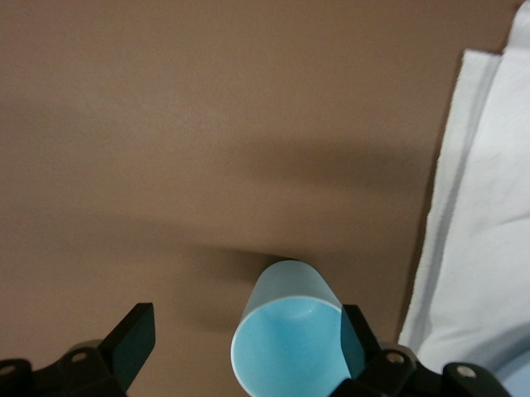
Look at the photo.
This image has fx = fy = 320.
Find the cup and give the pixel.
(286, 348)
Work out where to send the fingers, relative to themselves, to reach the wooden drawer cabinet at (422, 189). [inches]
wooden drawer cabinet not visible
